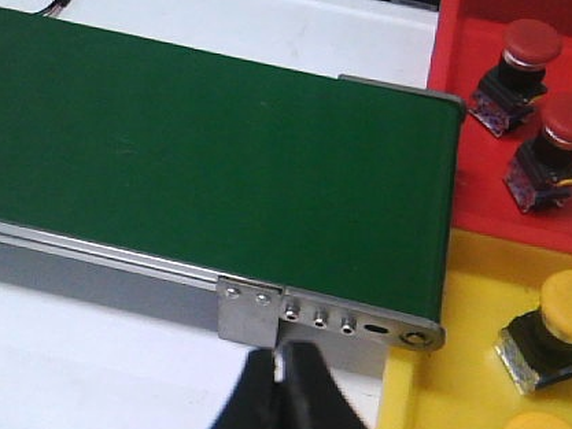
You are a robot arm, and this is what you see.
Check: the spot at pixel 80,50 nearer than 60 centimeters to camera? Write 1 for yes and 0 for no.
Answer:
1
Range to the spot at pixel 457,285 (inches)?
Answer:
16.3 inches
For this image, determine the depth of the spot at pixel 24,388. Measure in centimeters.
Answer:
36.2 centimeters
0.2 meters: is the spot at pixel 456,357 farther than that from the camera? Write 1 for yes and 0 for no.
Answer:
1
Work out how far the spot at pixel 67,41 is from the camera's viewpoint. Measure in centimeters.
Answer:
41.4 centimeters
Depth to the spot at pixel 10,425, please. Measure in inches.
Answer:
13.8 inches
